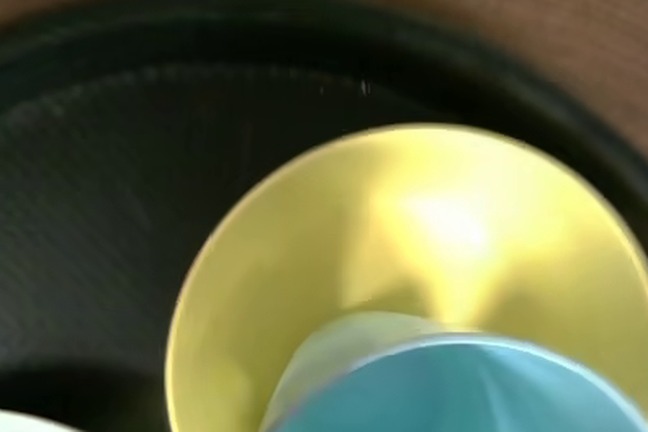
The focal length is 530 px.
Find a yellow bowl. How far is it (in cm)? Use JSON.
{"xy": [424, 220], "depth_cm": 15.4}
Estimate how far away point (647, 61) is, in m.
0.170
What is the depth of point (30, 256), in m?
0.174
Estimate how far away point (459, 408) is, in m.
0.155
